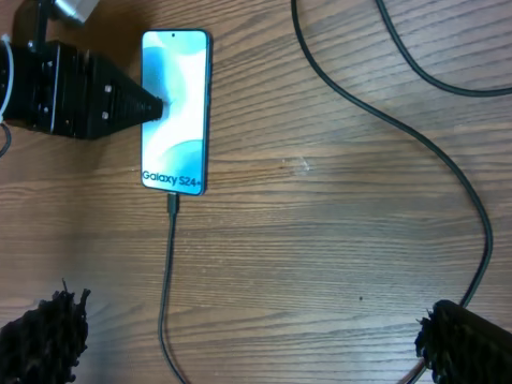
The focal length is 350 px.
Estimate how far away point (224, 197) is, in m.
0.350
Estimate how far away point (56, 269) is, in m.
0.450
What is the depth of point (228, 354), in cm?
38.4
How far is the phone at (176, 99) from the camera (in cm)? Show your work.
Physical size ≈ 15.5 cm
Endpoints: (176, 29), (176, 191)
Apparent size = 191 - 29 = 162 px
Depth = focal length · physical size / apparent size = 350 · 15.5 / 162 = 33.5 cm
